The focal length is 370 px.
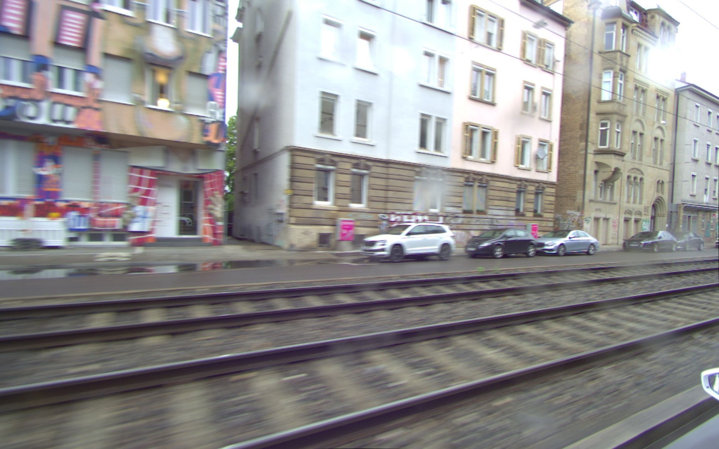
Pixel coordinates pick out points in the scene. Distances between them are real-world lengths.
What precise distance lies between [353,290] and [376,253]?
689 centimetres

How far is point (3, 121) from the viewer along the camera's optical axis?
41.8 feet

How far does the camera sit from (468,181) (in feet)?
72.7

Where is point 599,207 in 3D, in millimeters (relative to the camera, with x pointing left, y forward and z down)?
(-18903, 29377, -1523)

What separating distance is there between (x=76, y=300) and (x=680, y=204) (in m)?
48.4

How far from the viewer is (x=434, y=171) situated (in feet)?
67.4

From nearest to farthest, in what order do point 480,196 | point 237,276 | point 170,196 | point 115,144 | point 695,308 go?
1. point 695,308
2. point 237,276
3. point 115,144
4. point 170,196
5. point 480,196

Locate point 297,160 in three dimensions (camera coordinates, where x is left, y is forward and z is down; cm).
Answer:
(293, 1657, -288)

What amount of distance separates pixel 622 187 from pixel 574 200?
272 inches

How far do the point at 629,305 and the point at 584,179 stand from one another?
24.7 m

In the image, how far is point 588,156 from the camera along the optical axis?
2823 cm

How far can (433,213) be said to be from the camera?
20.6 metres

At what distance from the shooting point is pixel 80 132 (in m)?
14.1

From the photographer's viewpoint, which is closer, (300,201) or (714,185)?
(300,201)

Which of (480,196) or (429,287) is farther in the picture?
(480,196)

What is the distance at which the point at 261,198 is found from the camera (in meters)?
20.8

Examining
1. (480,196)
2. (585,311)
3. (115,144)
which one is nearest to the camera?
(585,311)

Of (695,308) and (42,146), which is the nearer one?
(695,308)

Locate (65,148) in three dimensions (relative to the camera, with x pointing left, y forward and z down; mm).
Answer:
(11516, 14322, -2928)

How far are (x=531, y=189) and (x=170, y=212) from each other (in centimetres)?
2189

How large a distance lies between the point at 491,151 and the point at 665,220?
25.9 metres

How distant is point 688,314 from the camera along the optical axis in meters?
6.65

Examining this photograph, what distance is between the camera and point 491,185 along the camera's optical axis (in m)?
22.8
